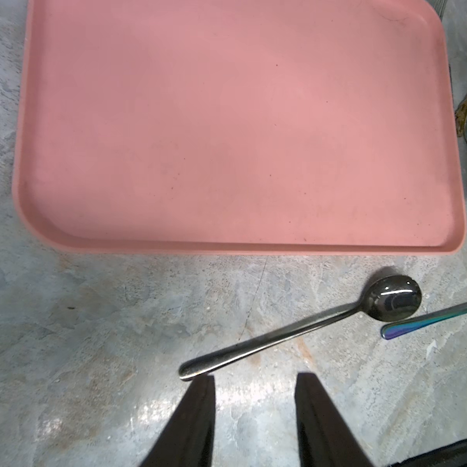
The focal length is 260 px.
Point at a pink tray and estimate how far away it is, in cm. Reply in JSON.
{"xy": [222, 125], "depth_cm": 19.9}
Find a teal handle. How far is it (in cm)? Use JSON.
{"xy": [393, 329], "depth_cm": 23.7}
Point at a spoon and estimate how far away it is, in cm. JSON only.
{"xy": [390, 299], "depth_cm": 22.0}
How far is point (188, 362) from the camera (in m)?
0.174
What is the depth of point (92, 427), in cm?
15.1
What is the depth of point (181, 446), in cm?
6.3
